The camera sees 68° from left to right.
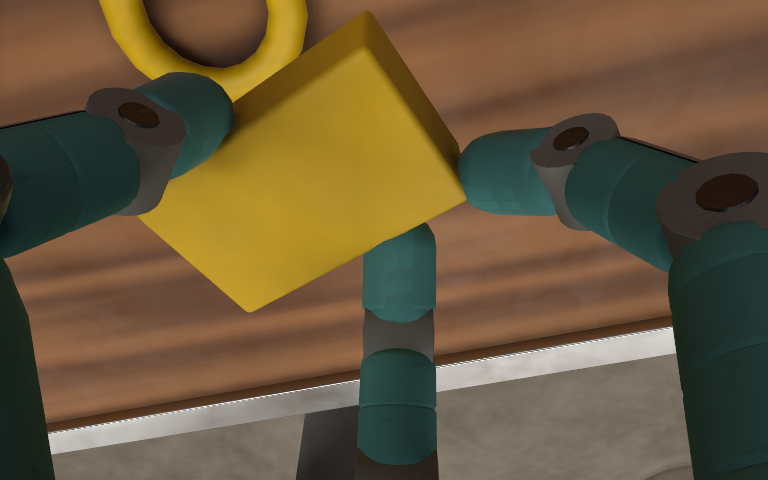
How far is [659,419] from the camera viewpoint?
185.3 centimetres

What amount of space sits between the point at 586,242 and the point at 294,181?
0.251m

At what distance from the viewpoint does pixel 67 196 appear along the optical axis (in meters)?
0.099

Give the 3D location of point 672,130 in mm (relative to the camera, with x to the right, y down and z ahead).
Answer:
(154, -59, 303)

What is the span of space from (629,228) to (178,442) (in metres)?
2.129

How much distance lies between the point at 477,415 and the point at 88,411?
5.108 feet

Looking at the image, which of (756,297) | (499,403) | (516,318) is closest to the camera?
(756,297)

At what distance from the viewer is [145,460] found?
203.7 centimetres

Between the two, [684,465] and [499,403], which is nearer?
[499,403]

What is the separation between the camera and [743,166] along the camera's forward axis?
94 mm

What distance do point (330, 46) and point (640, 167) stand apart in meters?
0.080

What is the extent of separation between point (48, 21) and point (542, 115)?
0.250 m

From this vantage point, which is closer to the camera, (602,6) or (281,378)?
(602,6)

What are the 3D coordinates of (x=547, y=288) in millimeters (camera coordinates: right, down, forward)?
(108, 32, 373)

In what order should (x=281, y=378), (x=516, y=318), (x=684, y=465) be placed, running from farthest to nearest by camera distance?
(x=684, y=465) → (x=281, y=378) → (x=516, y=318)

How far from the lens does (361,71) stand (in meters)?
0.129

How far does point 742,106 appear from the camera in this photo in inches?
11.59

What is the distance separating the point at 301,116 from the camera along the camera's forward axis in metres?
0.136

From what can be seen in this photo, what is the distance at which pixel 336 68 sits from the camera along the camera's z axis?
129 millimetres

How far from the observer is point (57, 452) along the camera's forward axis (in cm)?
47.9

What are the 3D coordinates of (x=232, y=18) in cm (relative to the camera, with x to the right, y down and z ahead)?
(-7.2, -10.6, 27.1)

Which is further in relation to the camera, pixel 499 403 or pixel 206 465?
pixel 206 465
